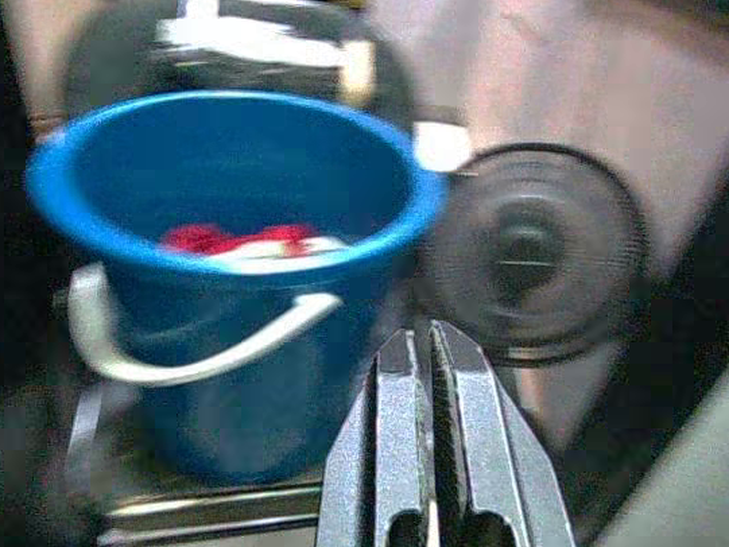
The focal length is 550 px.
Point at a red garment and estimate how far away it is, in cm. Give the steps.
Location: (194, 237)
Endpoints: (162, 239), (302, 239)
Apparent size = 302 - 162 = 140 px
True size: about 14.8 cm
Distance from the camera = focal length * true size / apparent size = 550 * 14.8 / 140 = 58.1 cm
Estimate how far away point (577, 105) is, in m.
1.05
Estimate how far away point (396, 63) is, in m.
0.66
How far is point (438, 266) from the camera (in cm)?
77.9
